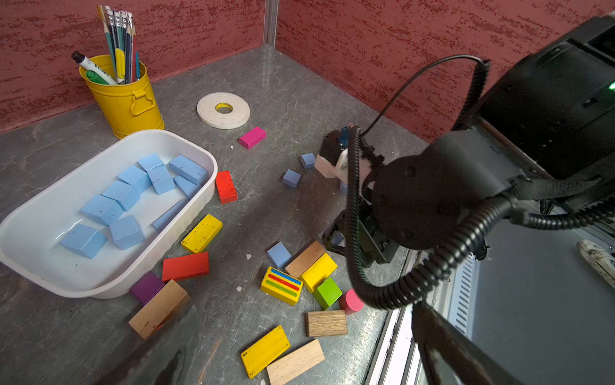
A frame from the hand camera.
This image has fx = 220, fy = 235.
Which direction word would guide someone correctly about where the blue cube @ (84,241) is relative to the red block @ (189,266), left or right? Answer in JSON.

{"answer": "left"}

If the arm picks up the red block @ (189,266) and sets it down on the blue cube @ (84,241), is its sideways motion in the image leftward? Answer in JSON.

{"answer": "yes"}

Suppose a camera move to centre the wooden block @ (171,298) is too small. Which side of centre will the wooden block @ (171,298) still be on, left or right? Answer in JSON.

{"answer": "left"}

For a grab at the centre of this view, which way would the grab be too far relative to the white tub @ (73,276), right or left? Answer in JSON.

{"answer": "right"}

